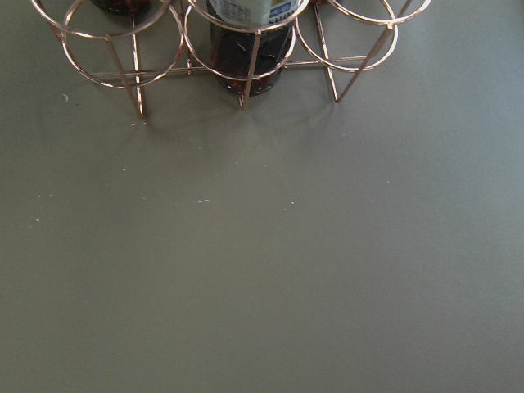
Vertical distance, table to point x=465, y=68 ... 0 centimetres.
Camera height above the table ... 32 centimetres.
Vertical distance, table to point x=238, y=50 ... 8 centimetres.
